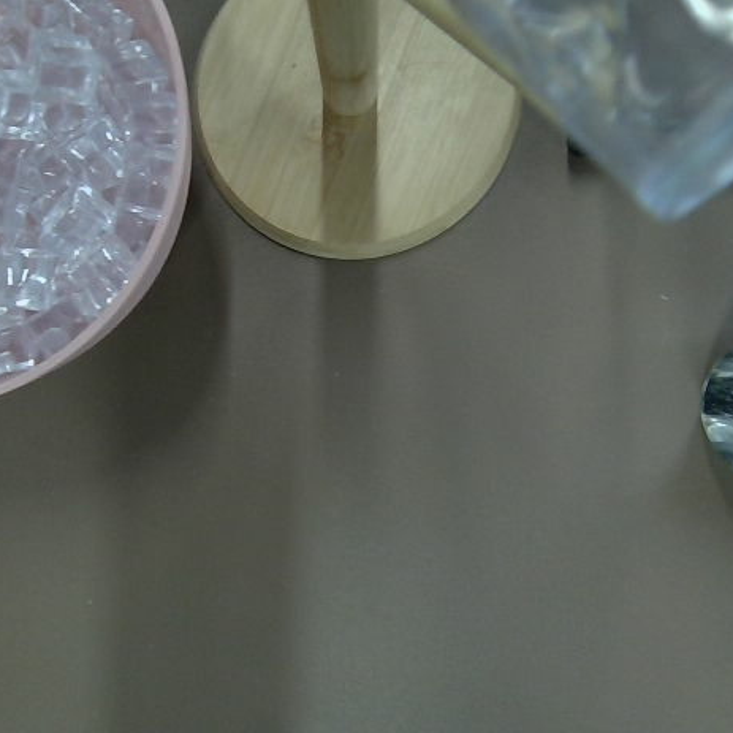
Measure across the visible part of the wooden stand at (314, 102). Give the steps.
True span ≈ 14.9 cm
Edge pixels: (213, 22), (460, 218)
Apparent span = √((460 - 213)² + (218 - 22)²) = 315 px
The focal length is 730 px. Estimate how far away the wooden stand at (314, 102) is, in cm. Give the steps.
Distance from the camera = focal length × true span / apparent span = 730 × 14.9 / 315 = 34.5 cm
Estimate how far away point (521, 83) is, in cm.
17.8
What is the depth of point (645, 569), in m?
0.327
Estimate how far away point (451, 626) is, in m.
0.335
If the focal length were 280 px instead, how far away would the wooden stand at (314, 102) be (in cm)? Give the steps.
Distance from the camera = focal length × true span / apparent span = 280 × 14.9 / 315 = 13.2 cm
